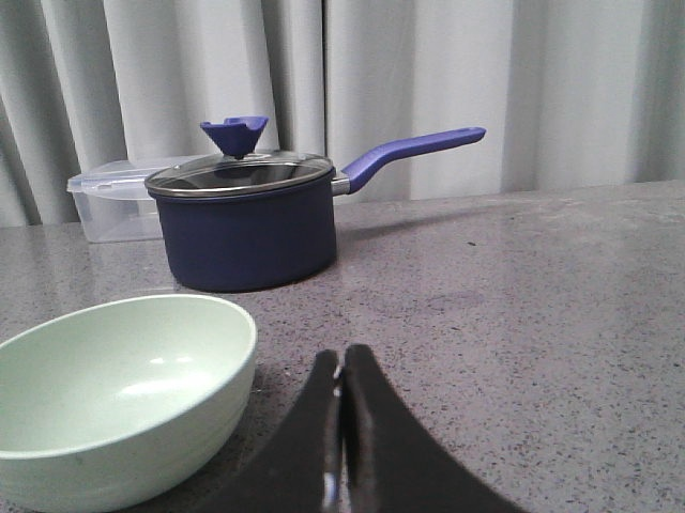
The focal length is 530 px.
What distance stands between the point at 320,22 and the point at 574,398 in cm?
52.4

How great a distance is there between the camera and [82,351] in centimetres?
29.7

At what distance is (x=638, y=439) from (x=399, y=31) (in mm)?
542

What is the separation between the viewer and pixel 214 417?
214mm

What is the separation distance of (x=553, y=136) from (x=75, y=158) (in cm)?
64.4

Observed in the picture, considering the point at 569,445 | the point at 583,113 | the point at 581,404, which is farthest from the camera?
the point at 583,113

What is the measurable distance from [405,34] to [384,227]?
24.9 centimetres

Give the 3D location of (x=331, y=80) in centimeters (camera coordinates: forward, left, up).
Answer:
(65.6, 1.0, 20.3)

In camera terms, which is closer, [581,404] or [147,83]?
[581,404]

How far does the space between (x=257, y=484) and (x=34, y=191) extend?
78.1 cm

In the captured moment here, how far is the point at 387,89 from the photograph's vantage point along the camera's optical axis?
67.4 cm

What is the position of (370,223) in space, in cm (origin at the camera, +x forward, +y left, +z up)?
(61.1, -3.7, 2.3)

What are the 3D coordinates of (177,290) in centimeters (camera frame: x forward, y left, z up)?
(46.4, 14.2, -4.1)

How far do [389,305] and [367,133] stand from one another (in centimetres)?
34.1

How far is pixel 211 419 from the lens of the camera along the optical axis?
8.36 inches

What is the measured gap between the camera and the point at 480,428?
0.857 feet

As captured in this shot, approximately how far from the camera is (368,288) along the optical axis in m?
0.433

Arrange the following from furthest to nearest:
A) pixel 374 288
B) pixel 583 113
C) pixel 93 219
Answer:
1. pixel 583 113
2. pixel 93 219
3. pixel 374 288

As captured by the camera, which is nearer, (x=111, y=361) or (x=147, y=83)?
(x=111, y=361)

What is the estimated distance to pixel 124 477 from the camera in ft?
0.639

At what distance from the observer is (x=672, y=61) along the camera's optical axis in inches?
25.86

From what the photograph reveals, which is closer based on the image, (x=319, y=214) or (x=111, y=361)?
(x=111, y=361)

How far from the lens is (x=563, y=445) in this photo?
24.6 cm
